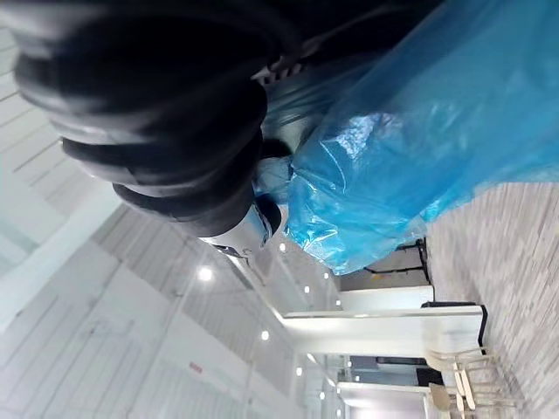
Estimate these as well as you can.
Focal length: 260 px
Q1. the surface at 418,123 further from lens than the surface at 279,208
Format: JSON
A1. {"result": false}

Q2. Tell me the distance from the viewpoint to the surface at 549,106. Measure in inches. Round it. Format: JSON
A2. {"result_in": 2}

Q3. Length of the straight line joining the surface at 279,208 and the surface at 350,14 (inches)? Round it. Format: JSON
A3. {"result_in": 3}

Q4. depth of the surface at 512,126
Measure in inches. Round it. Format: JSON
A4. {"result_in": 2}

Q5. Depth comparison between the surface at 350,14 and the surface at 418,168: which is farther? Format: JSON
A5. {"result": "surface at 418,168"}

